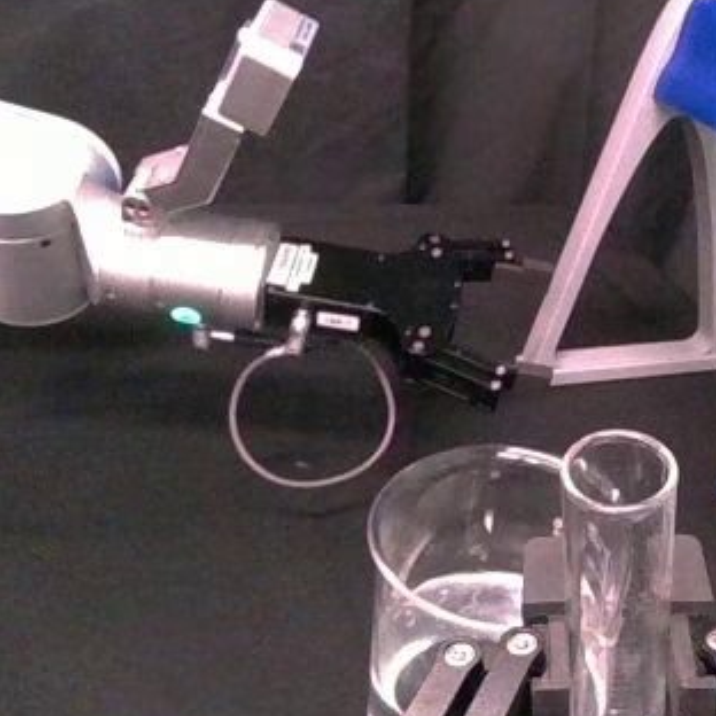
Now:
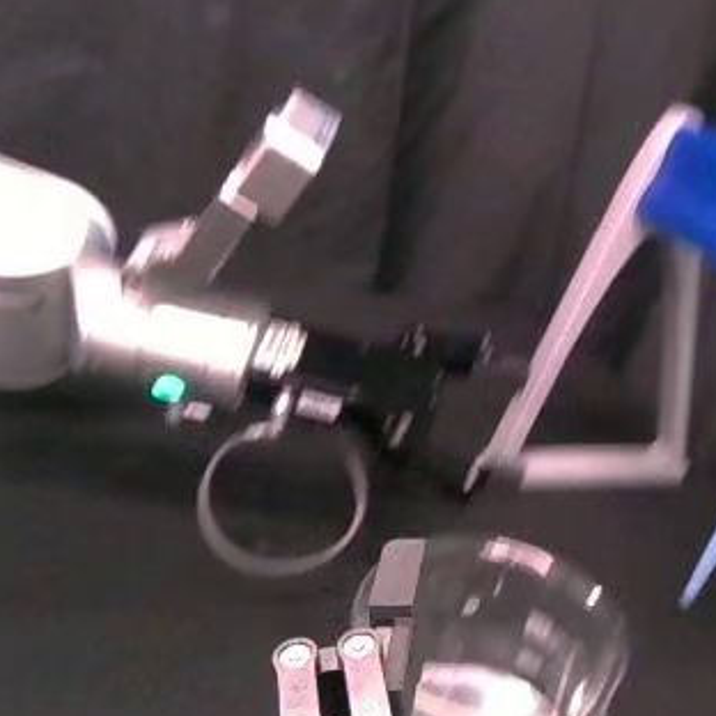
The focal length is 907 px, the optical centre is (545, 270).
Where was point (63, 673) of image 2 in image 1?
[113, 596]
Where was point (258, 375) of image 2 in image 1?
[273, 295]
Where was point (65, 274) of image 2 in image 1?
[66, 208]
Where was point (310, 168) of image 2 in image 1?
[291, 77]
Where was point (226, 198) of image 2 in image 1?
[211, 115]
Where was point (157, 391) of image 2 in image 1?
[176, 318]
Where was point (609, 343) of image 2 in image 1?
[648, 235]
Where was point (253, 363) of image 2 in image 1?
[267, 284]
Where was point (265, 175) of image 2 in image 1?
[245, 88]
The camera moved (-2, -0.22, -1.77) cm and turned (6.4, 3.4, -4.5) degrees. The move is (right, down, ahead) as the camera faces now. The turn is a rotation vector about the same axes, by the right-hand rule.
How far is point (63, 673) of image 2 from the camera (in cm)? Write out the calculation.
Same point in image 1: (113, 596)
Lens distortion: small
With the camera's turn undone = (113, 596) rotated by (-6.4, -3.4, 4.5) degrees = (-8, 688)
Disparity in x = -8 − 63 = -71 px
Pixels from centre = -8 − 545 = -553 px
Depth = (focal length × move right − pixels from centre × move ahead) ÷ disparity = (907 × (-2) − (-553) × (-1.77)) ÷ (-71) = (-1814 − 978.81) ÷ (-71) = -2792.81 ÷ (-71) = 39.3 cm
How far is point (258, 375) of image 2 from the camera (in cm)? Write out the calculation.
Same point in image 1: (273, 295)
Lens distortion: small
With the camera's turn undone = (273, 295) rotated by (-6.4, -3.4, 4.5) degrees = (205, 374)
Disparity in x = 205 − 258 = -53 px
Pixels from centre = 205 − 545 = -340 px
Depth = (focal length × move right − pixels from centre × move ahead) ÷ disparity = (907 × (-2) − (-340) × (-1.77)) ÷ (-53) = (-1814 − 601.8) ÷ (-53) = -2415.8 ÷ (-53) = 45.6 cm
